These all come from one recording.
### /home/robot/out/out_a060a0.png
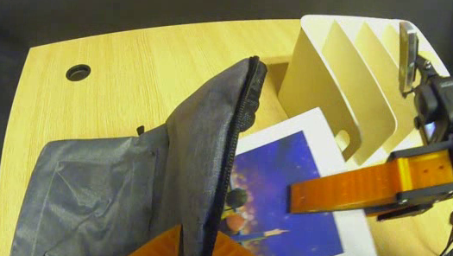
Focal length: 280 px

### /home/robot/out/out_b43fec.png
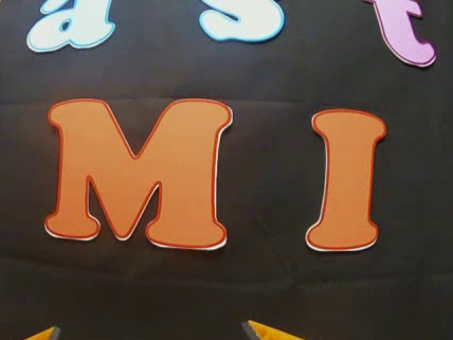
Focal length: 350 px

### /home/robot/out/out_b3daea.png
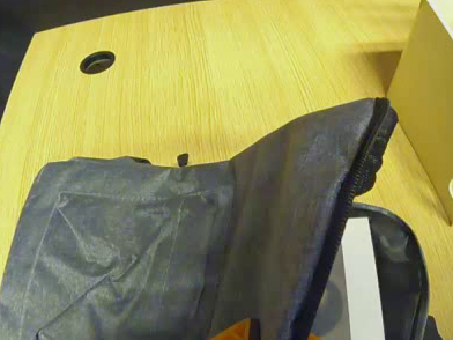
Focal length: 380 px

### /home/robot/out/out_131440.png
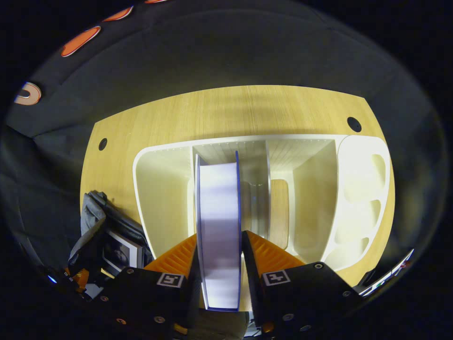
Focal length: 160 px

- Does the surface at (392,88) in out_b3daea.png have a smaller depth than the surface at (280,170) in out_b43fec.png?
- Yes
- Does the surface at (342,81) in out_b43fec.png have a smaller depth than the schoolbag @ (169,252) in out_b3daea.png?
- No
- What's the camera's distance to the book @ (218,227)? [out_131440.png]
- 0.120 meters
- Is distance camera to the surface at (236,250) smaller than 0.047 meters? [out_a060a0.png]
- No
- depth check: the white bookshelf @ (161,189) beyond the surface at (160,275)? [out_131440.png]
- Yes
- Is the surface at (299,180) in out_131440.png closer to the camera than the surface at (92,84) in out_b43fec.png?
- Yes
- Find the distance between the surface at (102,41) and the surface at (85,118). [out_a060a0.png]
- 0.265 meters
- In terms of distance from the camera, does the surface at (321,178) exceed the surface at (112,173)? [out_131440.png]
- No
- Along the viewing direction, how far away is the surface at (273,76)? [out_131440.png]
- 0.318 meters
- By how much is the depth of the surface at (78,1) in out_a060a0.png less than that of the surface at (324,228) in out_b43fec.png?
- 0.164 meters
